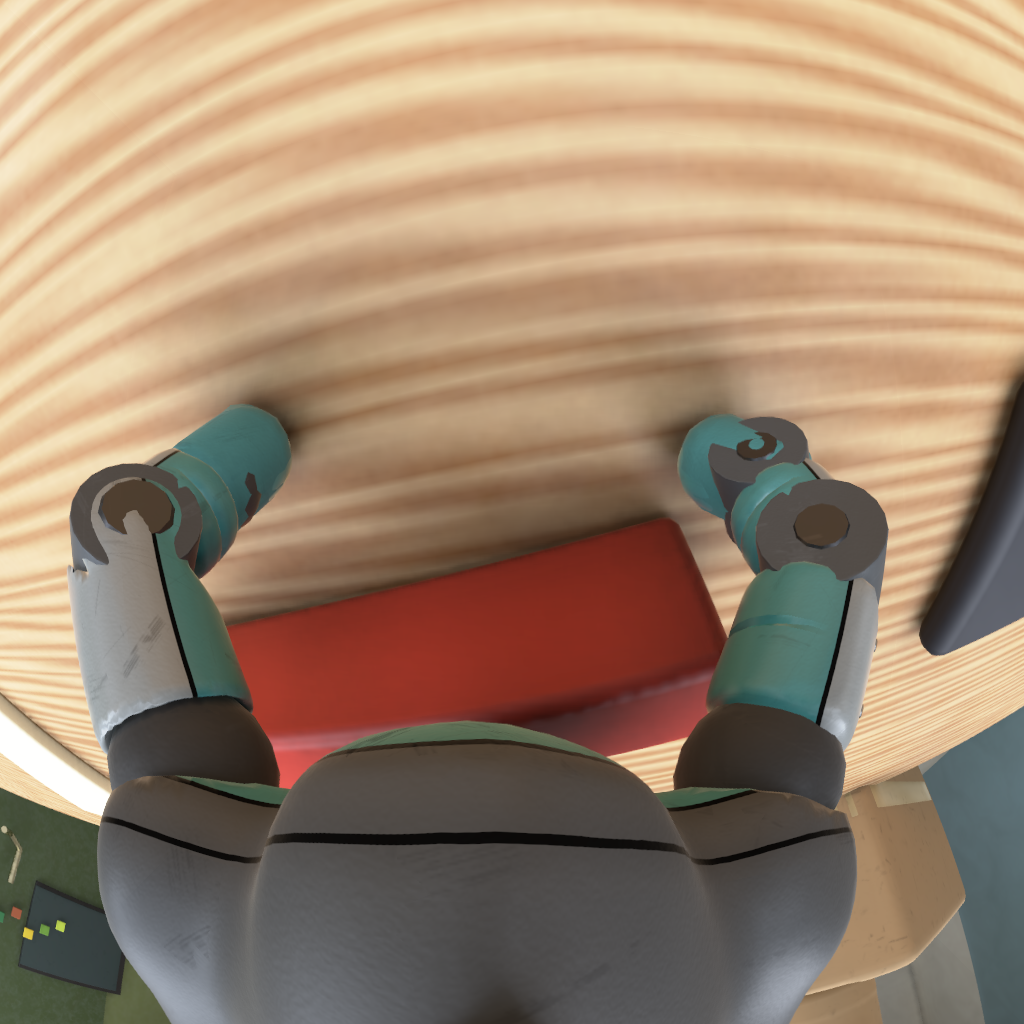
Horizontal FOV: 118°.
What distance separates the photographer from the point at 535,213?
0.271 feet

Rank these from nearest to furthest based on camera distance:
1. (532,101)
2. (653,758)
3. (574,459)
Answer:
(532,101), (574,459), (653,758)

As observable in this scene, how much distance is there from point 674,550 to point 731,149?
0.091 meters

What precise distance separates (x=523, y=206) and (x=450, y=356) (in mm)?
35

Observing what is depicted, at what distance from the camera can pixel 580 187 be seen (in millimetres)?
79

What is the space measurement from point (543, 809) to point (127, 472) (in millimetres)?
79

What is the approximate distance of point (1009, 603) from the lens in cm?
14.3

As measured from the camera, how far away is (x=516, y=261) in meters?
0.088

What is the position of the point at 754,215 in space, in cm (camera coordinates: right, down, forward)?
(5.0, -6.1, 8.1)

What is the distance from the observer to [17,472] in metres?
0.107

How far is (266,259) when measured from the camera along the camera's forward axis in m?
0.084

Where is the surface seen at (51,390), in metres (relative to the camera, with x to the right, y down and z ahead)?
(-0.127, -0.034, 0.093)

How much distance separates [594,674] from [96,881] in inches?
138.63

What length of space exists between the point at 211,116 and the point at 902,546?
0.236 meters

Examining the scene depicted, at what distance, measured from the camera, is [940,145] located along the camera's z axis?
0.208ft

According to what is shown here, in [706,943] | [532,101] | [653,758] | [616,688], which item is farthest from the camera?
[653,758]

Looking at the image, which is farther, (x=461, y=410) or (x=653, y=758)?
(x=653, y=758)

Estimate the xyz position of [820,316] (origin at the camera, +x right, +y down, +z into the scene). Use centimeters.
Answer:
(7.2, -4.6, 9.5)

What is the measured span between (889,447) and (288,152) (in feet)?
0.553

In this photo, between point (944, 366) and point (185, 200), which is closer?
point (185, 200)

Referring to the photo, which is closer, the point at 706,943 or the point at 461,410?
the point at 706,943

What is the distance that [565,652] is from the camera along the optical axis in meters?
0.104

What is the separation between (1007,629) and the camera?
20.5cm
